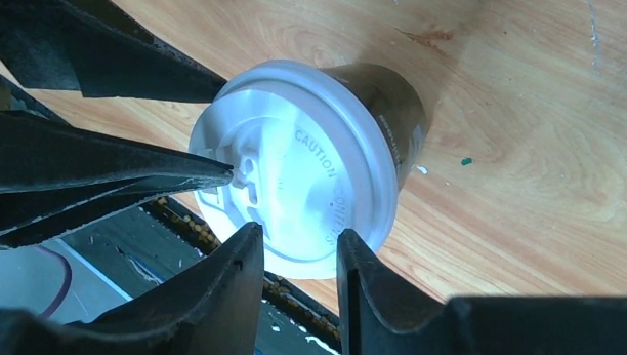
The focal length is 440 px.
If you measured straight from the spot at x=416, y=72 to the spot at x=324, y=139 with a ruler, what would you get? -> approx. 108mm
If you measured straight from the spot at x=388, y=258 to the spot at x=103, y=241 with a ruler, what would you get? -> approx. 302mm
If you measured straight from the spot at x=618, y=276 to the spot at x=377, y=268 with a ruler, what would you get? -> approx. 183mm
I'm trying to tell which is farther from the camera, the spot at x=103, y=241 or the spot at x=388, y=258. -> the spot at x=103, y=241
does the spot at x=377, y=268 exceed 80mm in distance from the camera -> yes
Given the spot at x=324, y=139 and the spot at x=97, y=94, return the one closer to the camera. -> the spot at x=324, y=139
